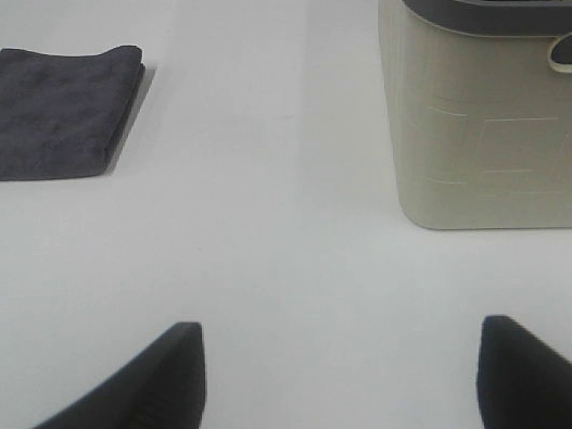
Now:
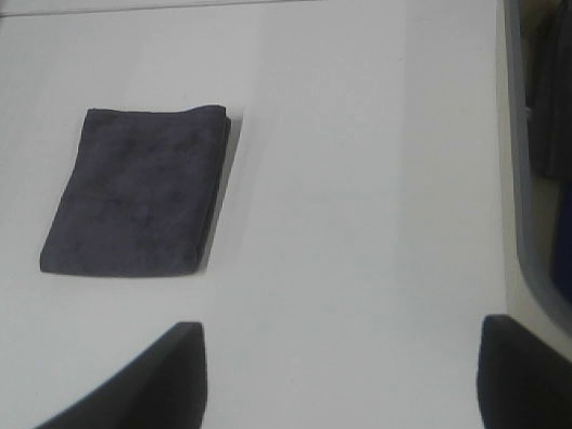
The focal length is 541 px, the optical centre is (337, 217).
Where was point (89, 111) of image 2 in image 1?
[3, 50]
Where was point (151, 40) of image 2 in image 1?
[70, 15]
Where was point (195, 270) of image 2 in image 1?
[103, 172]
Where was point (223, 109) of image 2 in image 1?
[138, 50]
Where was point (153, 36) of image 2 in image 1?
[72, 13]
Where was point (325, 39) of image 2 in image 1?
[235, 19]
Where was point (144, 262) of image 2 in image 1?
[49, 160]
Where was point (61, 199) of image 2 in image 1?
out of view
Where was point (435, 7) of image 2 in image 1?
[328, 3]
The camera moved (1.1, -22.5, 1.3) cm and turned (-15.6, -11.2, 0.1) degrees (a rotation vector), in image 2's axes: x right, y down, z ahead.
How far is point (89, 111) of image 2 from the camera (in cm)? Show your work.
Same point in image 1: (3, 50)
Lens distortion: small
Without the rotation = (3, 50) rotated by (15.6, 11.2, -0.1) degrees = (104, -103)
Shift in y = -103 - 111 = -214 px
Pixels from centre = -103 - 217 = -320 px
Depth = (focal length * move down - pixels from centre * move ahead) / shift = (541 * (-22.5) - (-320) * 1.3) / (-214) = (-12172.5 - (-416)) / (-214) = -11756.5 / (-214) = 54.9 cm
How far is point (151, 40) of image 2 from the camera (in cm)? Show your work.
Same point in image 1: (70, 15)
Lens distortion: small
Without the rotation = (70, 15) rotated by (15.6, 11.2, -0.1) degrees = (162, -151)
Shift in y = -151 - 40 = -191 px
Pixels from centre = -151 - 217 = -368 px
Depth = (focal length * move down - pixels from centre * move ahead) / shift = (541 * (-22.5) - (-368) * 1.3) / (-191) = (-12172.5 - (-478.4)) / (-191) = -11694.1 / (-191) = 61.2 cm
